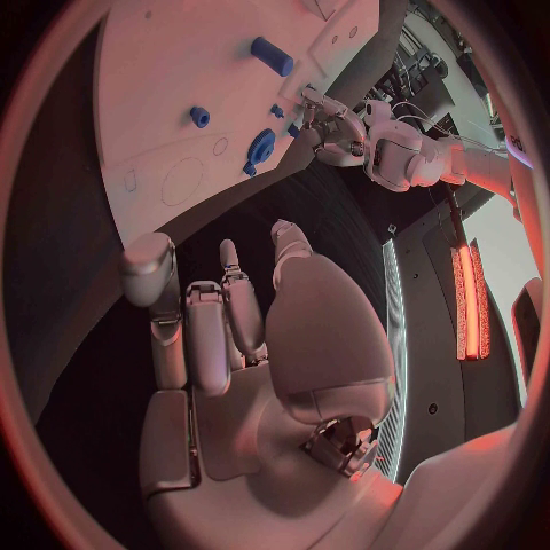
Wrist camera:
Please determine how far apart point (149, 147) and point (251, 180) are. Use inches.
11.7 in
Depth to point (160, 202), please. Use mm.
153 mm
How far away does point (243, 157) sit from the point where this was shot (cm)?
23.9 cm
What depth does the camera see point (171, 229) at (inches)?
8.7 in
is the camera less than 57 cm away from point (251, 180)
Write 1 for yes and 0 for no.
1
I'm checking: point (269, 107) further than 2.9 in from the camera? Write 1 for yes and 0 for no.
1
